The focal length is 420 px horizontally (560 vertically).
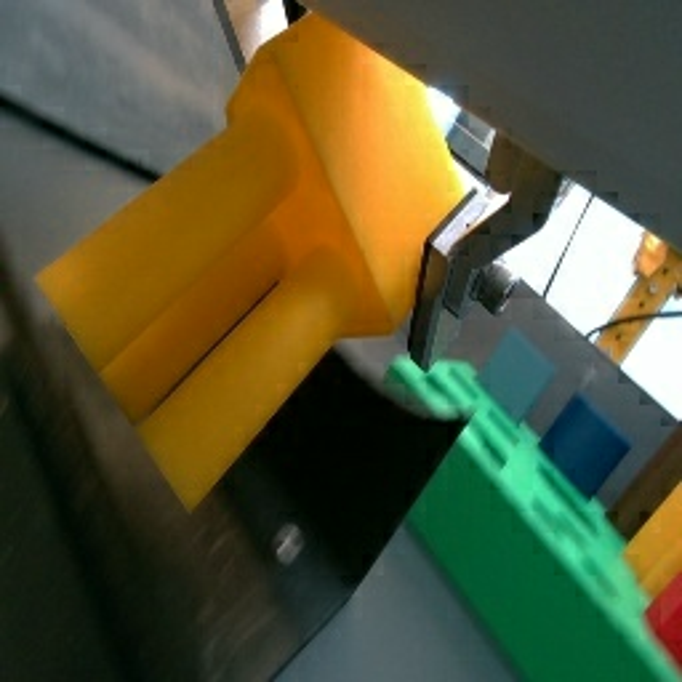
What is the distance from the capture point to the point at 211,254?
11.0 cm

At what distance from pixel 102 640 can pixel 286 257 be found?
93 millimetres

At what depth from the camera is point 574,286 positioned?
854mm

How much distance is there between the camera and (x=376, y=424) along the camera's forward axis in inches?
6.17

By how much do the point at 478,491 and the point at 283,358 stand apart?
0.487 ft

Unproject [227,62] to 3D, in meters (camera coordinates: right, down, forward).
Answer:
(-0.111, -0.219, 0.433)

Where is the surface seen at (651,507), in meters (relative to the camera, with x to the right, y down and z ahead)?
(0.256, 0.100, 0.331)

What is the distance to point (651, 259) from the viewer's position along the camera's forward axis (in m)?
0.527

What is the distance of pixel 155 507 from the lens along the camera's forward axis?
126 mm

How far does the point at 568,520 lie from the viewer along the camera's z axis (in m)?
0.258

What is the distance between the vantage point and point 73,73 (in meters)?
0.285

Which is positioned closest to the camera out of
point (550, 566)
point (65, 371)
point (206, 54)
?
point (65, 371)

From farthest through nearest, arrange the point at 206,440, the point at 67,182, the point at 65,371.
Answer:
the point at 67,182
the point at 65,371
the point at 206,440

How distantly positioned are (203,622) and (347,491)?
0.213 ft

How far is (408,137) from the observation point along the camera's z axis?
0.413 ft

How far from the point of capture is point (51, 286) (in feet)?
0.304

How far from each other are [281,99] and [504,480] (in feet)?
0.605

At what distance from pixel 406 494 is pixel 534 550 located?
9.9cm

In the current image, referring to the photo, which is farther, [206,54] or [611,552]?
[206,54]

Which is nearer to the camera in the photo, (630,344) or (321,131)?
(321,131)

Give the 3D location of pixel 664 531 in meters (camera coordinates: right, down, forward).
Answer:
(0.220, 0.095, 0.273)

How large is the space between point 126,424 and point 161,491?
23mm

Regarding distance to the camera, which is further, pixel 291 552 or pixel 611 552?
pixel 611 552
